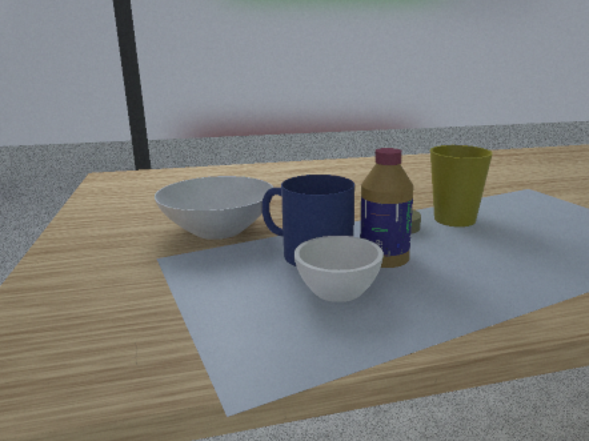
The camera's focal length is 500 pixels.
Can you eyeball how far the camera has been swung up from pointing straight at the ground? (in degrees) About 69 deg
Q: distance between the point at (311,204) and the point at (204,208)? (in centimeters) About 23.6cm
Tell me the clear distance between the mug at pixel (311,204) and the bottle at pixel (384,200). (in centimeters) About 0.7cm
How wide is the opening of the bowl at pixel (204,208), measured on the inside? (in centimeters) About 15.1cm
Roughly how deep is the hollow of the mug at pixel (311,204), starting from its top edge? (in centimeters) About 8.5cm
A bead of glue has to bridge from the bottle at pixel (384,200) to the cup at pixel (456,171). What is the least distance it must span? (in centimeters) About 10.2cm
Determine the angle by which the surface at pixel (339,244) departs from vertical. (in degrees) About 14 deg
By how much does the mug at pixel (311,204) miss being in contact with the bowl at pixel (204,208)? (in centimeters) About 0.7cm
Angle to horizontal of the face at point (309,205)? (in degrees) About 90 deg
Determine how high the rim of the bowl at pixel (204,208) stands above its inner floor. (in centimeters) About 5.3cm
